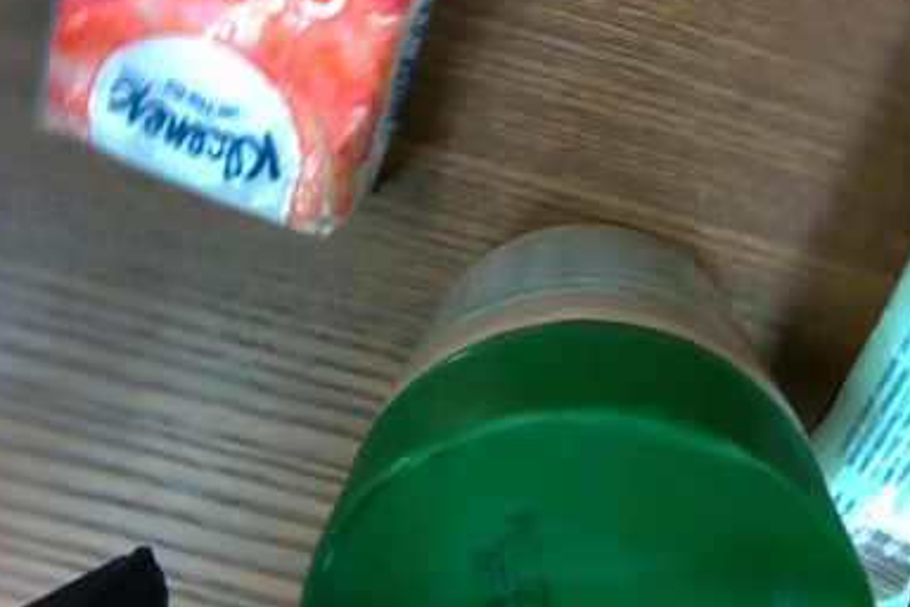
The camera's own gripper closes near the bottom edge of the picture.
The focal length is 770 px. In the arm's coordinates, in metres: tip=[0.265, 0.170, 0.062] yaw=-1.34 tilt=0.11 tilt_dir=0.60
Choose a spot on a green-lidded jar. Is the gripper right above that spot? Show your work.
Green-lidded jar: pixel (586, 577)
Spot straight below the gripper: (534, 595)
Gap right in the image ≈ 0.007 m
Gap up in the image ≈ 0.011 m
Image right, in the arm's axes = (cos(yaw), sin(yaw)) = (cos(-1.34), sin(-1.34)) = (0.229, -0.973)
Image up, in the arm's axes = (-sin(yaw), cos(yaw)) = (0.973, 0.229)
Move = gap right × image right + gap up × image up = 0.007 × (0.229, -0.973) + 0.011 × (0.973, 0.229) = (0.012, -0.004) m
Target = tip + move = (0.265, 0.170) + (0.012, -0.004) = (0.277, 0.166) m
Length of the move = √(0.012² + (-0.004)²) = 0.013 m
Lined up (within 0.02 m)? 0.013 < 0.02, so yes
